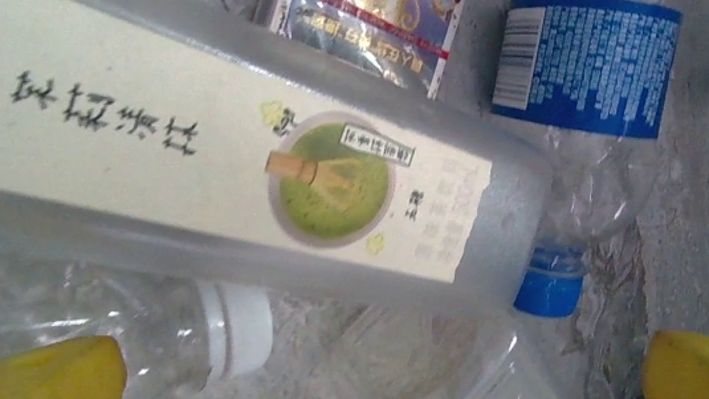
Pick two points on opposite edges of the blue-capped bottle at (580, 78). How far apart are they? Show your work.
Actual span ≈ 5.6 cm
Opposite edges: (498, 67), (666, 91)
Span in pixels = √((666 − 498)² + (91 − 67)²) = 170 px
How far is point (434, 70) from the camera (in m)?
0.168
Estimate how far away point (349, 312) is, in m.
0.190
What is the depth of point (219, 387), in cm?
17.0
